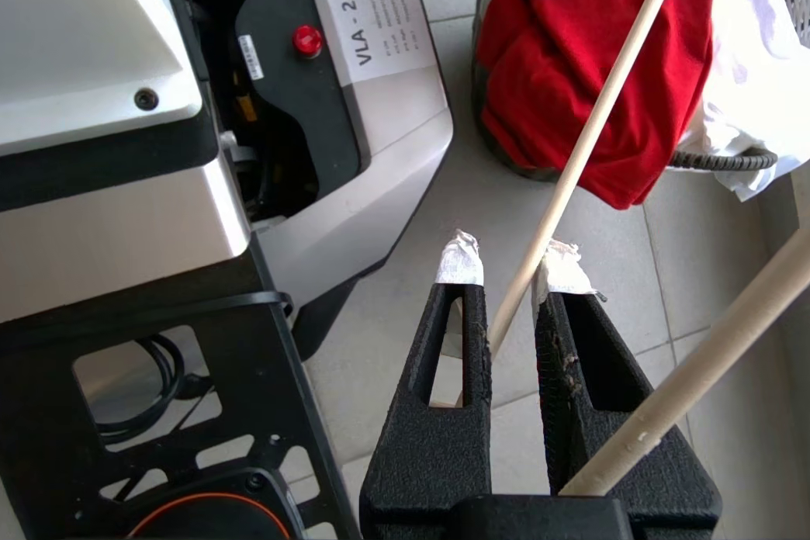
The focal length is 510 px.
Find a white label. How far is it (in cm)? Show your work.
Location: (247, 44)
Edges: (243, 35), (258, 79)
Apparent size = √((258 - 243)² + (79 - 35)²) = 46 px
Actual size ≈ 4.2 cm
Distance = focal length × actual size / apparent size = 510 × 4.2 / 46 = 46.6 cm
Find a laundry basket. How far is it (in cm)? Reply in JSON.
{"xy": [684, 158], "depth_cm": 41.6}
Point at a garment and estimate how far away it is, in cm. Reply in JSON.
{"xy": [553, 34], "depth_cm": 41.4}
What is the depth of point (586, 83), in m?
0.424
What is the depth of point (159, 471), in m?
0.270
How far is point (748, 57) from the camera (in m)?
0.474
